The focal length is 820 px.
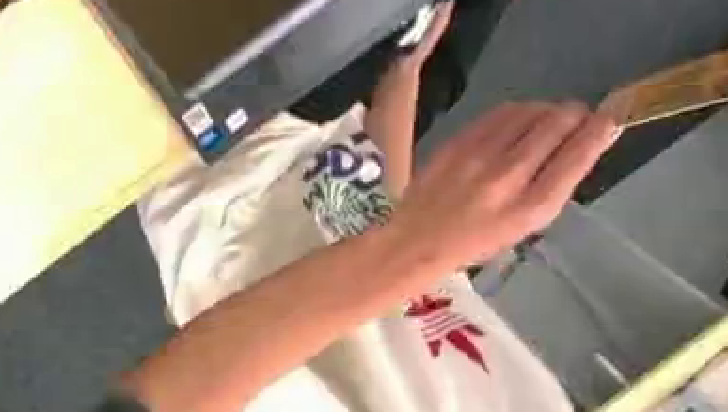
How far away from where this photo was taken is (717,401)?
108.22 inches

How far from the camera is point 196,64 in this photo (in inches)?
8.19

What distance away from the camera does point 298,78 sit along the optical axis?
576 mm

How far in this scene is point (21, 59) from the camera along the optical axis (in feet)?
1.46

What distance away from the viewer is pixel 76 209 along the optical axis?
553mm

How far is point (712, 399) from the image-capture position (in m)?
2.75

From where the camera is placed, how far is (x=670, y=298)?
2.69m
